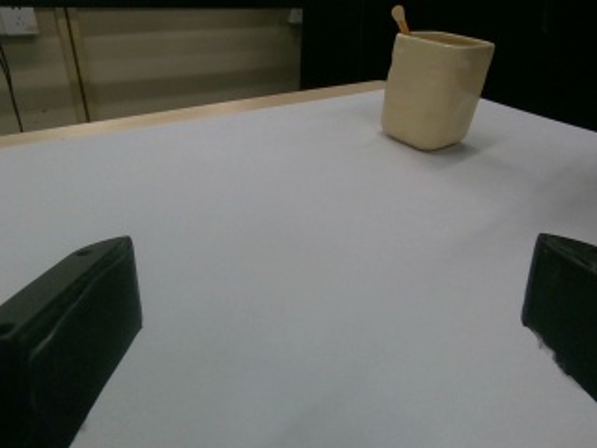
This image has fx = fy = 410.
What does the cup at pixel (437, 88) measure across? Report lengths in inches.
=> The cup at pixel (437, 88): about 3.8 in.
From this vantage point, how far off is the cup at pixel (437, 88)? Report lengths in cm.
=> Close to 40.4 cm.
